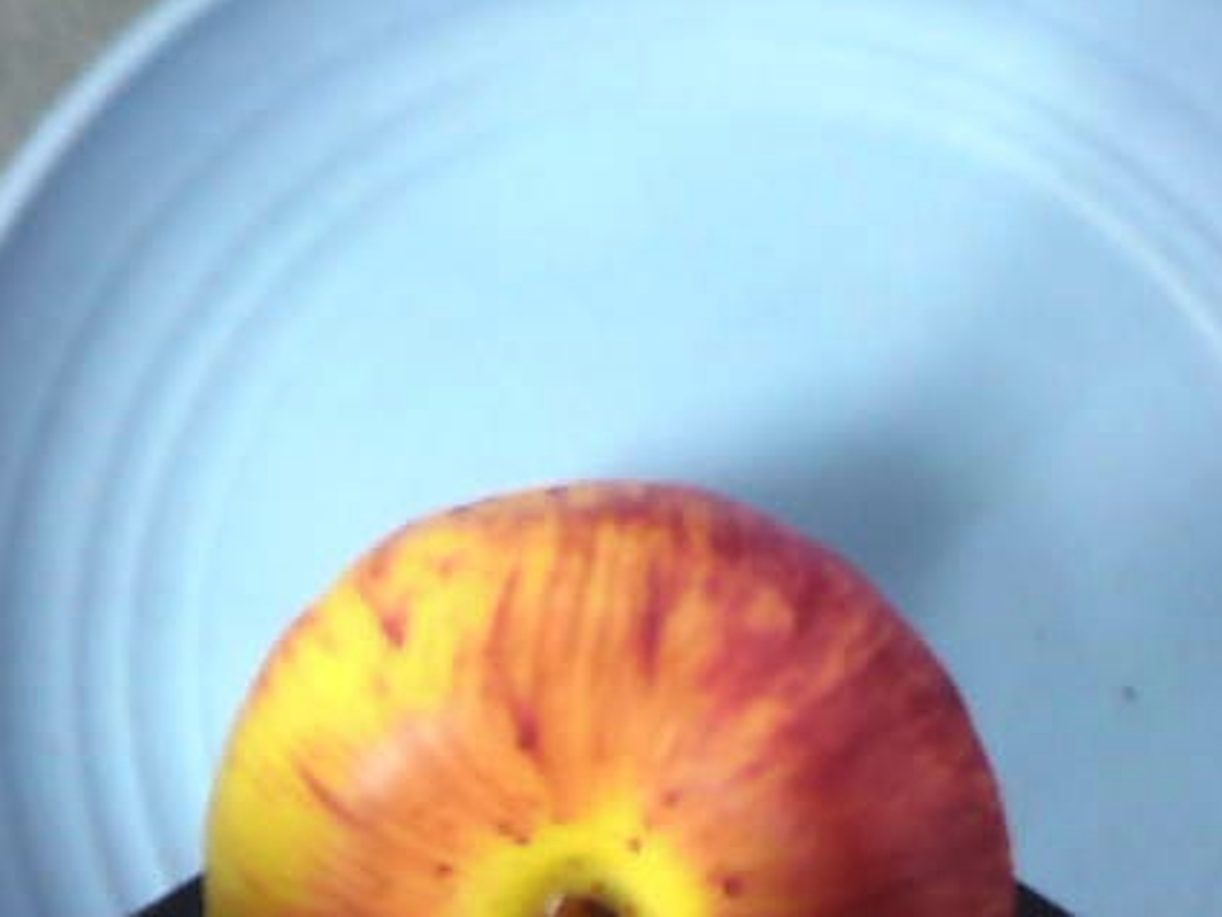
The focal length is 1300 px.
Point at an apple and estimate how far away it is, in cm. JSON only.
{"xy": [612, 872], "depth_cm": 9.2}
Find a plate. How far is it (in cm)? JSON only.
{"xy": [1047, 272], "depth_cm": 17.1}
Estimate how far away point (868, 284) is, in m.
0.171
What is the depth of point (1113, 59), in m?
0.173
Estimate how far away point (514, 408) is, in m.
0.169
